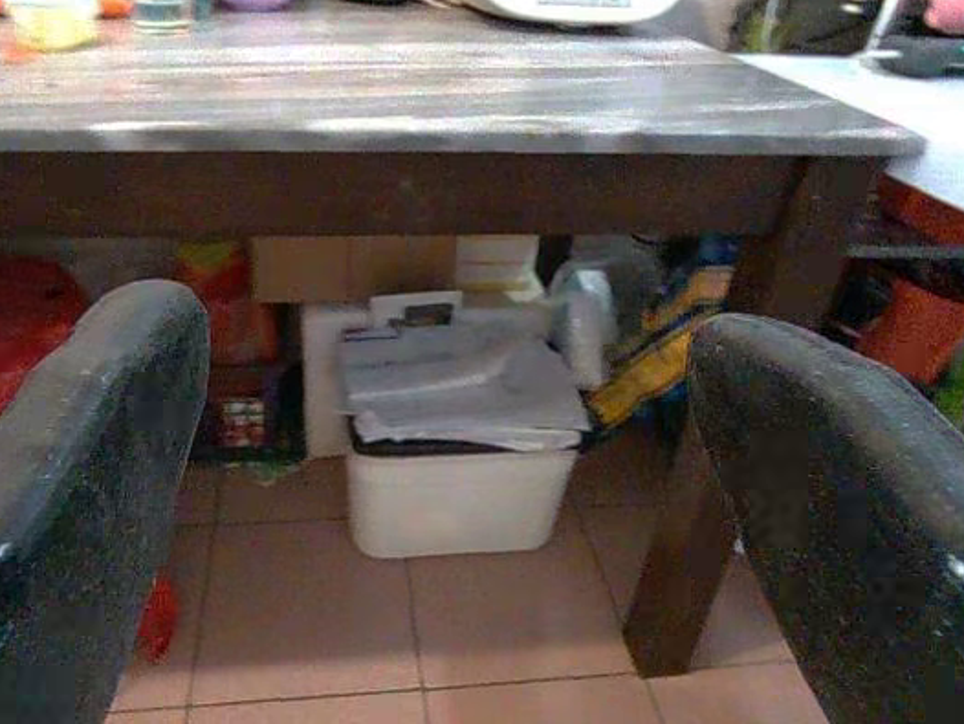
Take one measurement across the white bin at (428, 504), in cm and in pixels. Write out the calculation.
Physical span ≈ 28.3 cm
Edges: (350, 504), (559, 504)
Apparent span = 559 − 350 = 209 px
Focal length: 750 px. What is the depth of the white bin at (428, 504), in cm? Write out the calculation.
Distance from the camera = focal length × physical span ÷ apparent span = 750 × 28.3 ÷ 209 = 101.6 cm
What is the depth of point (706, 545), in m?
0.80
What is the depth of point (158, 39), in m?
0.74
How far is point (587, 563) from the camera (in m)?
1.06
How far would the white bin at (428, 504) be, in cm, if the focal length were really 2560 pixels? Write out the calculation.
Distance from the camera = focal length × physical span ÷ apparent span = 2560 × 28.3 ÷ 209 = 346.6 cm
